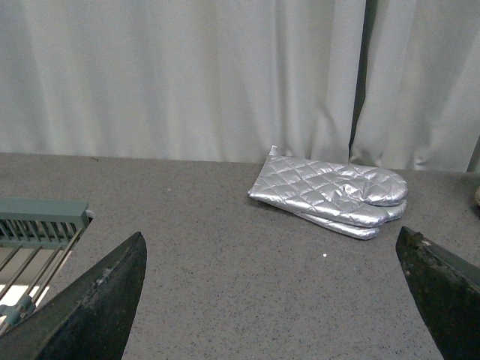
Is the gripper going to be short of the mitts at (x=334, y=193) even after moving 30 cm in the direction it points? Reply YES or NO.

YES.

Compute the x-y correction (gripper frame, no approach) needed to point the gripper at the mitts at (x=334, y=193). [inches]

6.0 in right, 7.9 in down.

